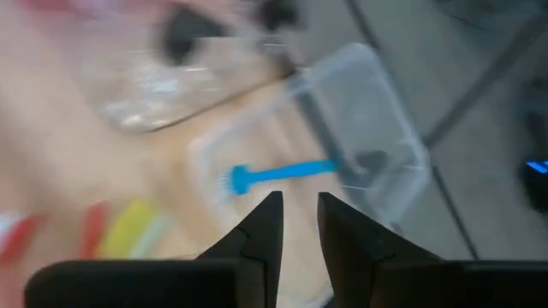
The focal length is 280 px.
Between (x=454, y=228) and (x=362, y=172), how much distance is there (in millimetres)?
2162

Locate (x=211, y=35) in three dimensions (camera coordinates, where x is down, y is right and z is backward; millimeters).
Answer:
(-169, -88, -390)

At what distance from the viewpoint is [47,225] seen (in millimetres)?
284

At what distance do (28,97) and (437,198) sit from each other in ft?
7.69

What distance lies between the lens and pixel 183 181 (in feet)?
1.17

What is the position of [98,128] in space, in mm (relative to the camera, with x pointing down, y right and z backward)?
(-31, -200, -315)

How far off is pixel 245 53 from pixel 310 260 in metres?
0.33

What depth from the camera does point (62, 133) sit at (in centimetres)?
29.8

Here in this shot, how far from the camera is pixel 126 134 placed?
328mm

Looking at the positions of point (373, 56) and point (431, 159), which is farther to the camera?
point (431, 159)

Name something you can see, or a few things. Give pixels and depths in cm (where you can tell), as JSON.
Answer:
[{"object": "clear bin", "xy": [376, 128]}, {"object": "blue brush", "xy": [278, 174], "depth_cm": 41.2}]

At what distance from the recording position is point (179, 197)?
0.35m

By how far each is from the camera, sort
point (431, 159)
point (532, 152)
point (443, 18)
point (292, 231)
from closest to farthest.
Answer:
point (292, 231), point (431, 159), point (443, 18), point (532, 152)

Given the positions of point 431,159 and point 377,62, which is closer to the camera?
point 377,62

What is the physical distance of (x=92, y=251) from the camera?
29.9 cm

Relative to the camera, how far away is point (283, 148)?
1.414ft

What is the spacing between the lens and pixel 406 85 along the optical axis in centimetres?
201.3

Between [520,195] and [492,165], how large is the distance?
1.828ft
